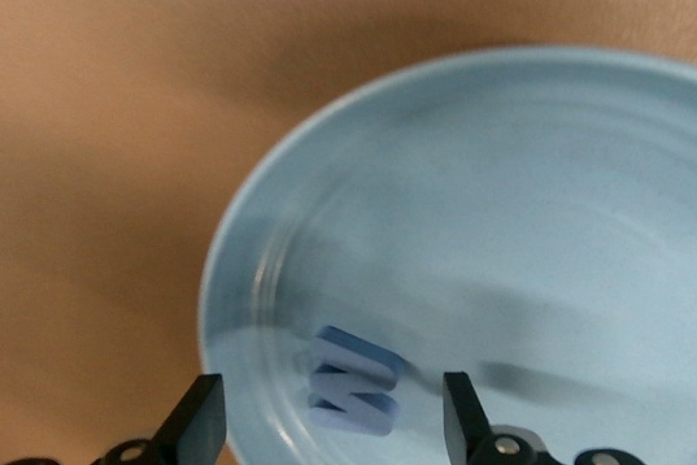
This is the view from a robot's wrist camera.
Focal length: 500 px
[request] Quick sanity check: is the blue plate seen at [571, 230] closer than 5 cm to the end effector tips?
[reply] no
